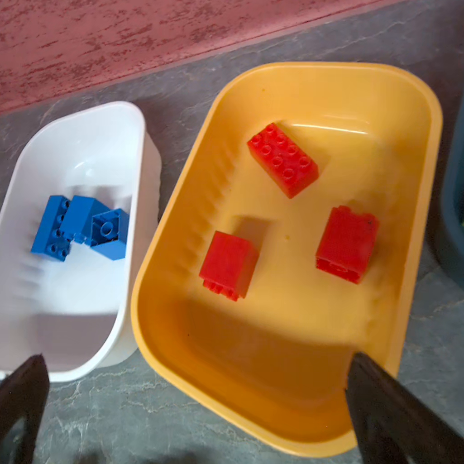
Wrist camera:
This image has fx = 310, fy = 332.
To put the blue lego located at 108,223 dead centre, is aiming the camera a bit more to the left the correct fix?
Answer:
yes
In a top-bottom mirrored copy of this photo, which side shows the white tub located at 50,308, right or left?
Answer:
left
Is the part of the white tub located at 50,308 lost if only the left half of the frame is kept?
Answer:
no
